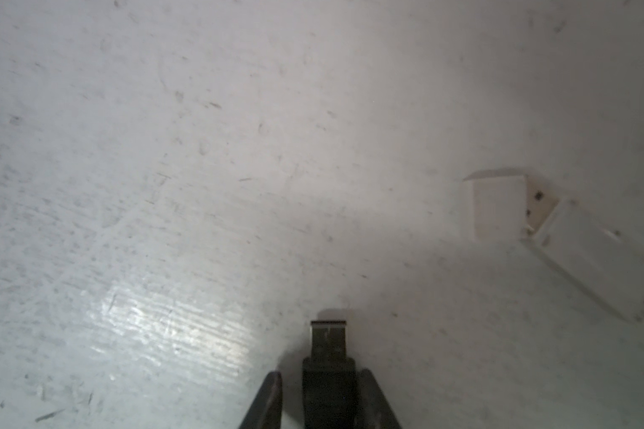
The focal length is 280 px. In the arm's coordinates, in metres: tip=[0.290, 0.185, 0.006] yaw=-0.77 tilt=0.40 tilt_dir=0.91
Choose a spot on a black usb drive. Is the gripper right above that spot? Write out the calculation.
Black usb drive: pixel (328, 394)
Spot straight below the gripper: (319, 386)
Error right in the picture ≈ 0.003 m
Error up in the picture ≈ 0.001 m
Picture right, in the arm's axes = (cos(yaw), sin(yaw)) = (cos(-0.77), sin(-0.77)) = (0.718, -0.696)
Picture up, in the arm's axes = (-sin(yaw), cos(yaw)) = (0.696, 0.718)
Move = error right · picture right + error up · picture up = 0.003 · (0.718, -0.696) + 0.001 · (0.696, 0.718) = (0.003, -0.001) m
New position = tip + move = (0.290, 0.185) + (0.003, -0.001) = (0.293, 0.184) m
Length of the move = √(0.003² + (-0.001)²) = 0.003 m
Lined up (within 0.02 m)? 0.003 < 0.02, so yes
